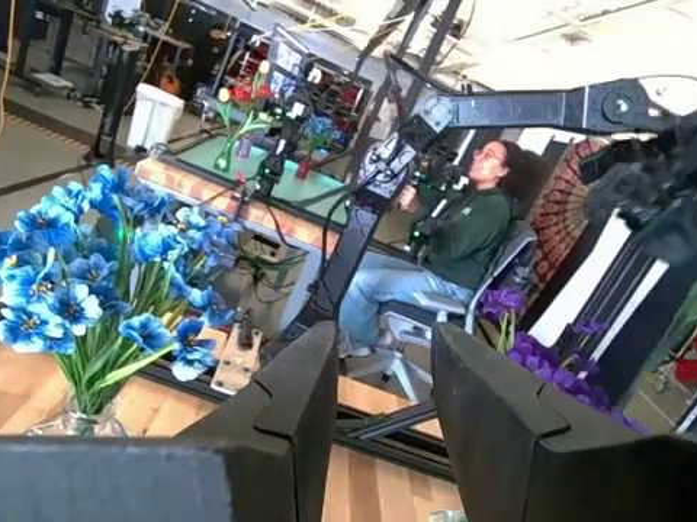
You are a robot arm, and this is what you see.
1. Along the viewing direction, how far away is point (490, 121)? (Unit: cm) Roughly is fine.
I'd estimate 54 cm.
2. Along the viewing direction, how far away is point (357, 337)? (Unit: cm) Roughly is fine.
I'd estimate 233 cm.
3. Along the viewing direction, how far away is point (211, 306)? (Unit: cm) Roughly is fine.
I'd estimate 34 cm.
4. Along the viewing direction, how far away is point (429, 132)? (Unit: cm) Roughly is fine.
I'd estimate 56 cm.
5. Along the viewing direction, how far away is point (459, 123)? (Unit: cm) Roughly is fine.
I'd estimate 55 cm.
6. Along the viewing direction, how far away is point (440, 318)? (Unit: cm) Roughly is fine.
I'd estimate 216 cm.
